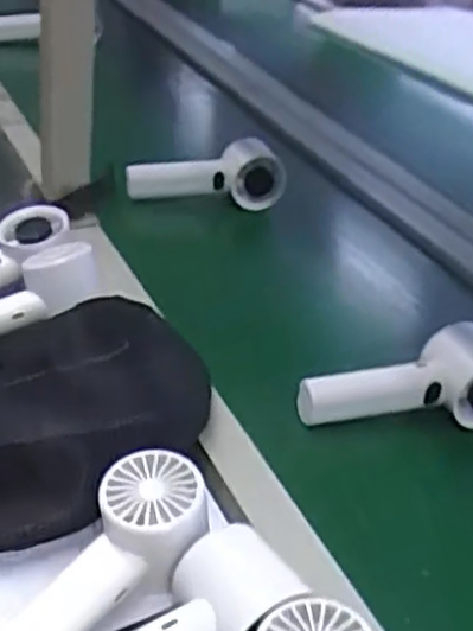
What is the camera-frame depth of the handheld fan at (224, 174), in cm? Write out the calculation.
Opposite edges: (125, 175), (285, 175)
Physical size parallel to the image plane ≈ 16.0 cm
Size in the image = 285 − 125 = 160 px
Focal length ≈ 820 px
Distance = focal length × physical size / size in the image = 820 × 16.0 / 160 = 82.0 cm
